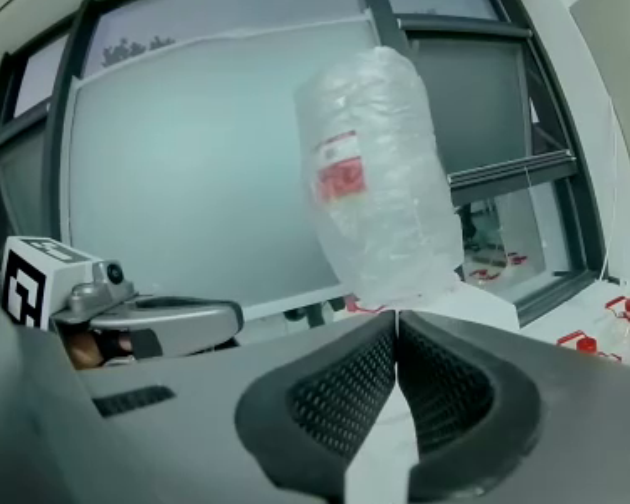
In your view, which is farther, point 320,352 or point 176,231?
point 176,231

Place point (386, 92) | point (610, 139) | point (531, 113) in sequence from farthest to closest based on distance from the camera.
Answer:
point (531, 113), point (610, 139), point (386, 92)

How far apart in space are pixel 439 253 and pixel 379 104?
25.9cm

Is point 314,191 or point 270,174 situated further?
point 270,174

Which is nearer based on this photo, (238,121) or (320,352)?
(320,352)

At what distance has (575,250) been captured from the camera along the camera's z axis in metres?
1.007

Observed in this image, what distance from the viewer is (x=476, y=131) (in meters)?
0.956

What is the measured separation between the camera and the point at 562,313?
850mm

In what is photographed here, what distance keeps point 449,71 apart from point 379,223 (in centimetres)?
114.3

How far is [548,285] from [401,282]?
136.8 centimetres

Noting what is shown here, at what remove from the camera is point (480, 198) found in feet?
2.911

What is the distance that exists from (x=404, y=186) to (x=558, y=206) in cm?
148.6

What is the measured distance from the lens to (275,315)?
45.29 inches

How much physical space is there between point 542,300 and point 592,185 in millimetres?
702

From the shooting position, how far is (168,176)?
106.0cm

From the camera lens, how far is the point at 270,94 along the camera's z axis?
0.994 meters

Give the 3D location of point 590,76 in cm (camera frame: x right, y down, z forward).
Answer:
(129.6, -79.9, 54.0)

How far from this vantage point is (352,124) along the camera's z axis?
37.0 centimetres

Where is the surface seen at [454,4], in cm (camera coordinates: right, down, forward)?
(76.9, -151.8, 91.0)

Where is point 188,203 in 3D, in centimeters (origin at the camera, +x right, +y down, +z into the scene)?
(-53.4, -18.0, 106.2)

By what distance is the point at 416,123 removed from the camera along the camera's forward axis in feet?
1.168

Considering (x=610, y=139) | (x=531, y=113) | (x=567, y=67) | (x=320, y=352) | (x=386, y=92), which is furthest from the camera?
(x=531, y=113)

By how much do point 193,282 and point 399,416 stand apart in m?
0.955
